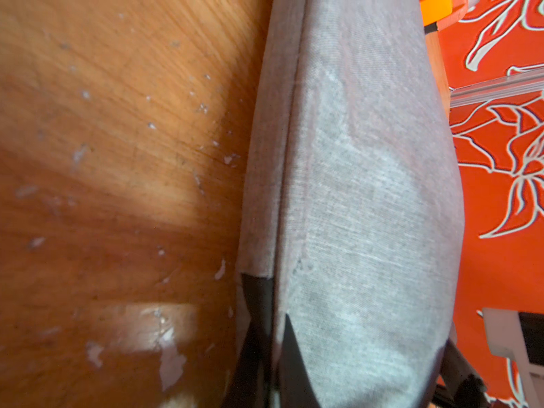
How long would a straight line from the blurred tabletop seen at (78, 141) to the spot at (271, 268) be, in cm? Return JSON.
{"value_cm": 6.9}
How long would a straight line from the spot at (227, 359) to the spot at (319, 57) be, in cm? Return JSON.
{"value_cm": 12.7}
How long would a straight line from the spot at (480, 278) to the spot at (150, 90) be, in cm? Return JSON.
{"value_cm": 74.3}
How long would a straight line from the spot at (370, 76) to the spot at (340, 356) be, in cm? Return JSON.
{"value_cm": 13.0}
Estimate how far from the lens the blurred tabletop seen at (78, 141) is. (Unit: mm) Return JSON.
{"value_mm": 60}
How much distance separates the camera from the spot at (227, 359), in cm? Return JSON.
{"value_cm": 10.0}
